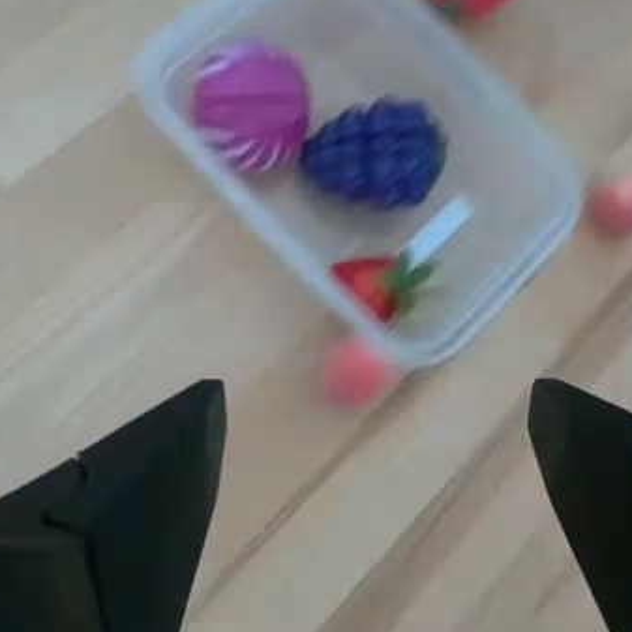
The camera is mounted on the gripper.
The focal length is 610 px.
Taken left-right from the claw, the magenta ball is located 2 inches left.
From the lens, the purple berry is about 10 inches away.
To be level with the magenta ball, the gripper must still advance 6 inches.
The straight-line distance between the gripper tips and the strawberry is 6 inches.
